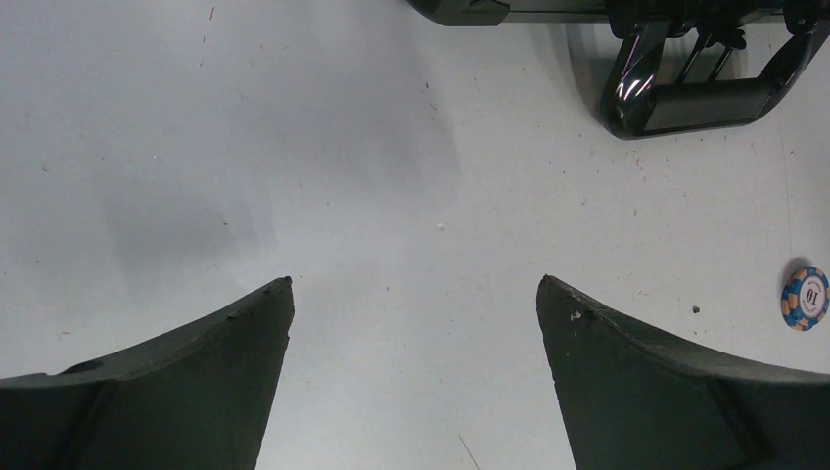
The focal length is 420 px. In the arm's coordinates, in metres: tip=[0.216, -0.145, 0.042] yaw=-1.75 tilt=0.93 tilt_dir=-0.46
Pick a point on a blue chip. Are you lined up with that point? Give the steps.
Blue chip: at (805, 303)
Spot straight below the gripper: (385, 280)
Error right in the image ≈ 0.292 m
Error up in the image ≈ -0.027 m
Image right, in the arm's axes = (cos(yaw), sin(yaw)) = (cos(-1.75), sin(-1.75)) = (-0.178, -0.984)
Image up, in the arm's axes = (-sin(yaw), cos(yaw)) = (0.984, -0.178)
Move = error right * image right + error up * image up = 0.292 * (-0.178, -0.984) + (-0.027) * (0.984, -0.178) = (-0.079, -0.283) m
Target = tip + move = (0.216, -0.145) + (-0.079, -0.283) = (0.137, -0.428) m
Distance to move = sqrt((-0.079)^2 + (-0.283)^2) = 0.294 m
Lined up (within 0.02 m)? 0.294 >= 0.02, so no
